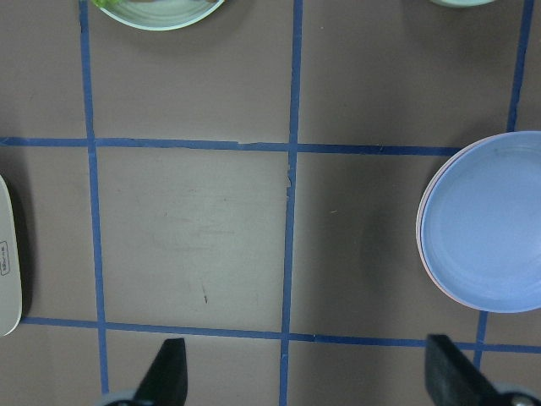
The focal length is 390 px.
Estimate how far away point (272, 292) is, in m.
0.49
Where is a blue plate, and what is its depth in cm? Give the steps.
Pixel: (479, 211)
Edge pixels: (479, 142), (479, 309)
Size in the image = 309 - 142 = 167 px
True size ~ 19.1 cm
Depth = focal length * true size / size in the image = 390 * 19.1 / 167 = 44.6 cm
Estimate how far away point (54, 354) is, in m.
0.53
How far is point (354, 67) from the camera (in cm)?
43.7
